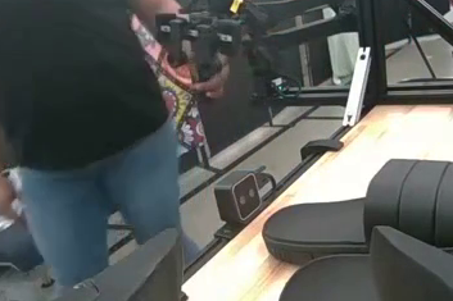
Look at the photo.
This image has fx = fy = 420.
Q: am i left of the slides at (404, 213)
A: yes
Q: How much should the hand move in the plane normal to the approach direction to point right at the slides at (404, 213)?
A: right by 4.2 inches / down by 3.0 inches
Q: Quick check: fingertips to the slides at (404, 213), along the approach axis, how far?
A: 6.8 inches
